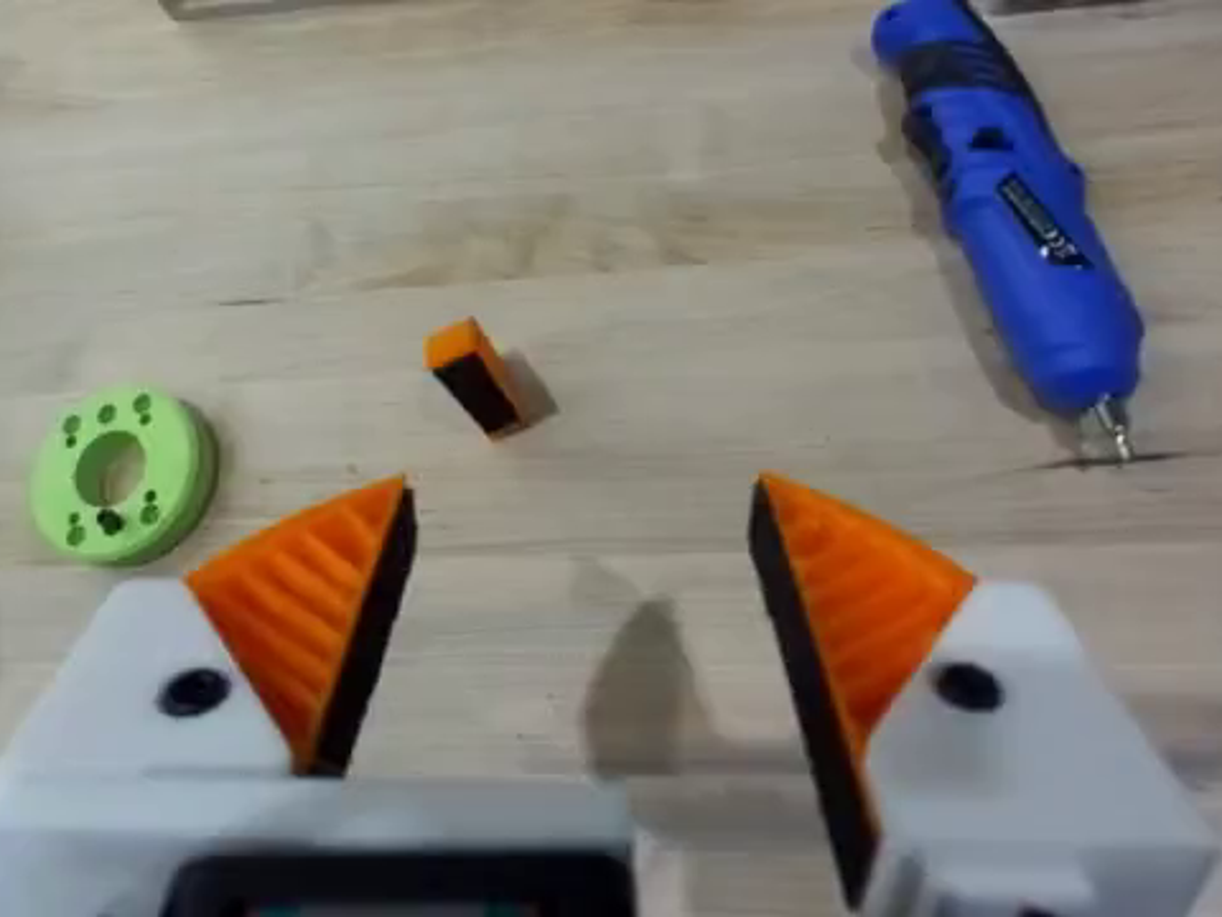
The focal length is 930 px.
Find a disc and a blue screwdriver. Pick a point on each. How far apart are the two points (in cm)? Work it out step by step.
Disc: at (120, 469), depth ≈ 46.1 cm
Blue screwdriver: at (1004, 210), depth ≈ 37.2 cm
Difference across the image ≈ 40.9 cm
Depth difference = 46.1 - 37.2 = 8.9 cm
Total distance = √(difference across the image² + depth difference²) = √(40.9² + 8.9²) = 41.9 cm
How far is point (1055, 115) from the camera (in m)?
0.42
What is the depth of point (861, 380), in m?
0.40
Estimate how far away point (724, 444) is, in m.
0.41
